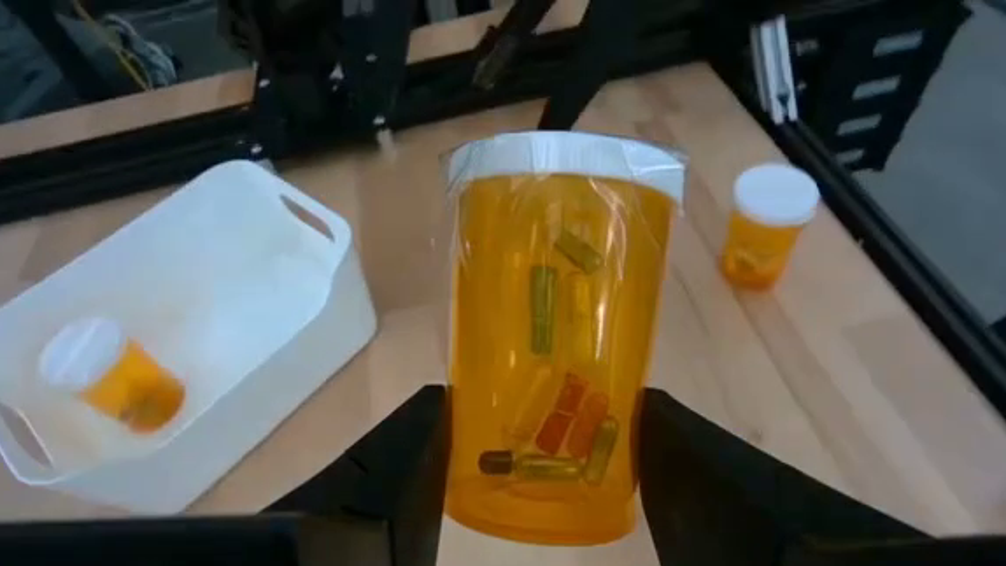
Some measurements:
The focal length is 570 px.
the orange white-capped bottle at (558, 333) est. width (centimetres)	3.6
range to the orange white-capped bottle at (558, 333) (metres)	0.094
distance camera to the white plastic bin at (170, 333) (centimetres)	39.8
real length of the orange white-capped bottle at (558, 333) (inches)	2.7
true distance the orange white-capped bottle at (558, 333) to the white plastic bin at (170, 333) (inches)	15.3
